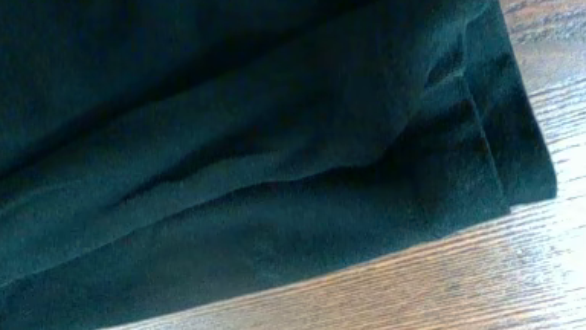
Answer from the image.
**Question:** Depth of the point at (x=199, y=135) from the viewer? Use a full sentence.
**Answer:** Along the camera's viewing axis, the point at (x=199, y=135) is 13.8 cm out.

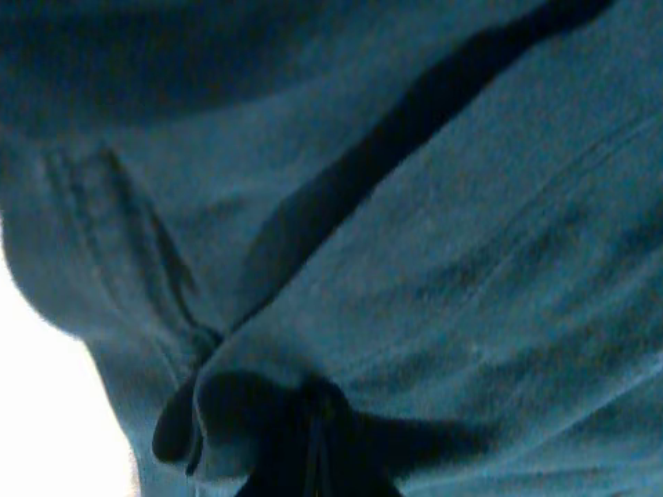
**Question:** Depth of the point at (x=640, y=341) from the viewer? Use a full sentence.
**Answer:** Along the camera's viewing axis, the point at (x=640, y=341) is 10.3 cm out.

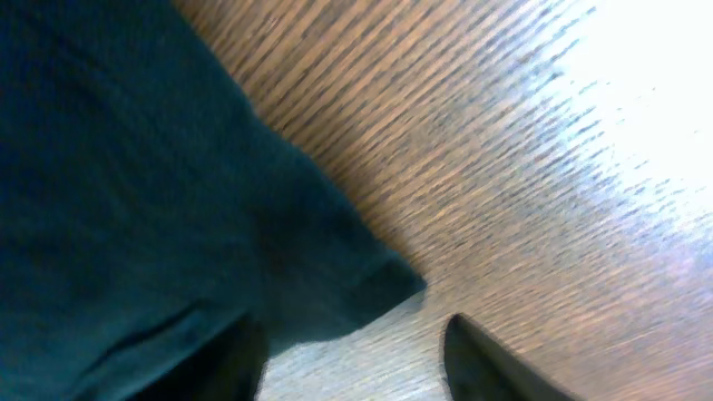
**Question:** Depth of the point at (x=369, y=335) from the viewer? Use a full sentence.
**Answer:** Along the camera's viewing axis, the point at (x=369, y=335) is 11.4 cm out.

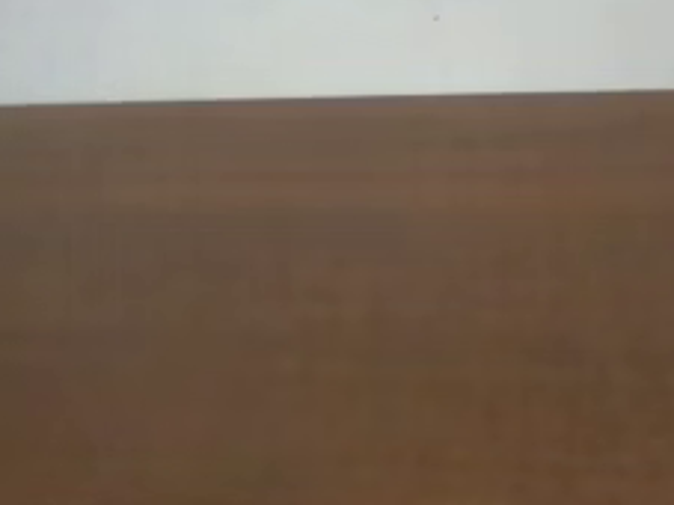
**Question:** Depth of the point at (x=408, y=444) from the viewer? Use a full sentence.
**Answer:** Along the camera's viewing axis, the point at (x=408, y=444) is 35.6 cm out.

